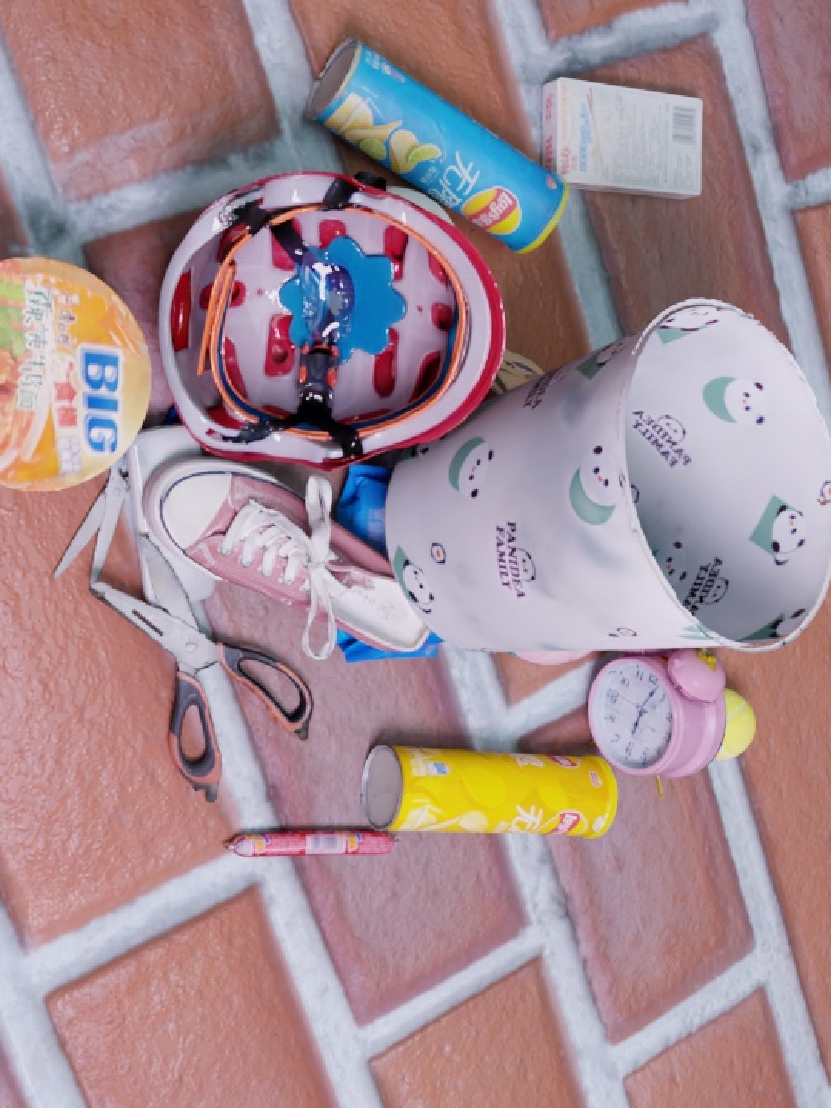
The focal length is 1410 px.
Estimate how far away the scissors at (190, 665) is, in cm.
106.9
